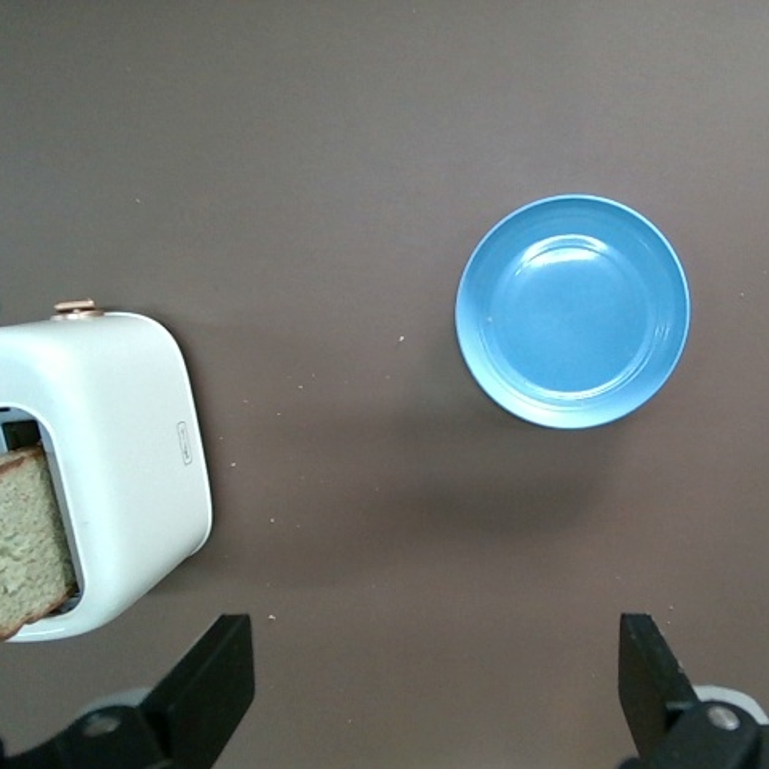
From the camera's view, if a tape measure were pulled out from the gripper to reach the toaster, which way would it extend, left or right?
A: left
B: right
A: left
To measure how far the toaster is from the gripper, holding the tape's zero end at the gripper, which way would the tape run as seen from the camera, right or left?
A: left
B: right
A: left
